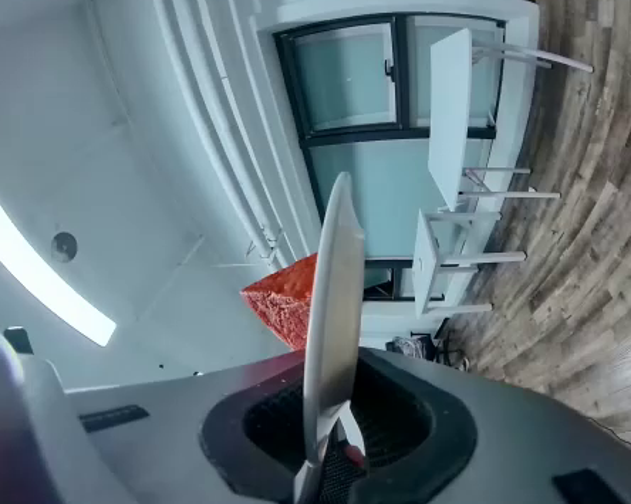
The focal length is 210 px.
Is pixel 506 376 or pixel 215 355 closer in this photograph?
pixel 506 376

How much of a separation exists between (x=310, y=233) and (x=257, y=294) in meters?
2.061

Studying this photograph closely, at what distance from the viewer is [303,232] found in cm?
218.4

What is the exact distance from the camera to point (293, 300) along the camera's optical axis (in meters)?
0.114

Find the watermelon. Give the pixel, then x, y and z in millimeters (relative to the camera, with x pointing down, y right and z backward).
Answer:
(286,303), at (28, -16, -118)

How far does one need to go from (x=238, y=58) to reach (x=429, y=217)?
186.5 cm

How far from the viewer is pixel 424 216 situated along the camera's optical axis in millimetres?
1575

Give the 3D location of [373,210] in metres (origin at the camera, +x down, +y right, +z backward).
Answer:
(-0.439, 0.605, -2.183)

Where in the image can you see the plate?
(334, 294)

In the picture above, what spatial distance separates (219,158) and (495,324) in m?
2.547

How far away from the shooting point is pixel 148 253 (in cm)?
186.2

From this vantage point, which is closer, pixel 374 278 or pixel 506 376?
pixel 506 376

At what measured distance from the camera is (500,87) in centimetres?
100.0

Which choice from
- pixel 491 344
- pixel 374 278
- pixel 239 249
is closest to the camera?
pixel 491 344

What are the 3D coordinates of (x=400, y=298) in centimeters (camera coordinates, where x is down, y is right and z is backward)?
(77.1, 135.6, -325.4)

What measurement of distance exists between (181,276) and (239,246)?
75.3 cm

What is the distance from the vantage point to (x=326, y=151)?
1.812 metres

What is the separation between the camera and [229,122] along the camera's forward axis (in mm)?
1182

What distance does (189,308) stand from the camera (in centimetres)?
239.4
